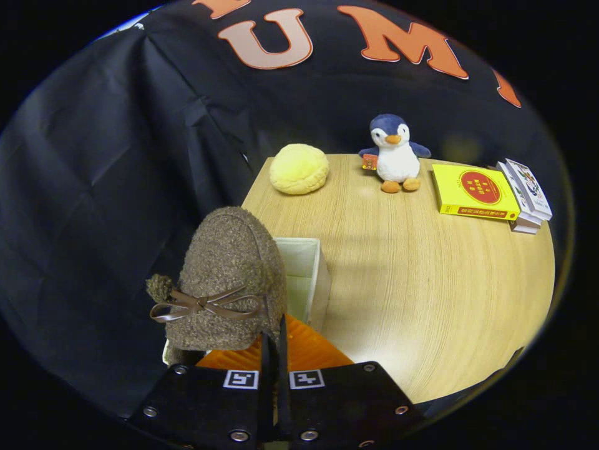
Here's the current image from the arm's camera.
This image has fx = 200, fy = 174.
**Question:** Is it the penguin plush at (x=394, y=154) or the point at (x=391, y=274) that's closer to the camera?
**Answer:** It looks like the point at (x=391, y=274) is nearer.

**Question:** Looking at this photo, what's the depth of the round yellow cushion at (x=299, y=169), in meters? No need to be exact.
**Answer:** I'd say 0.51 m.

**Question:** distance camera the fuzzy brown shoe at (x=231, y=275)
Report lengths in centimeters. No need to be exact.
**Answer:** Depth: 13 cm.

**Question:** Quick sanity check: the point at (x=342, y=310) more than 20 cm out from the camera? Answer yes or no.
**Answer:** Yes

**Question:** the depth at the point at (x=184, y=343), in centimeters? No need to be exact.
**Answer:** The point at (x=184, y=343) sits about 9 cm away.

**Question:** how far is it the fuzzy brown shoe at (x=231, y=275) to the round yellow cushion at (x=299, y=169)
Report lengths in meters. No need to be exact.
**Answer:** That's roughly 0.44 m.

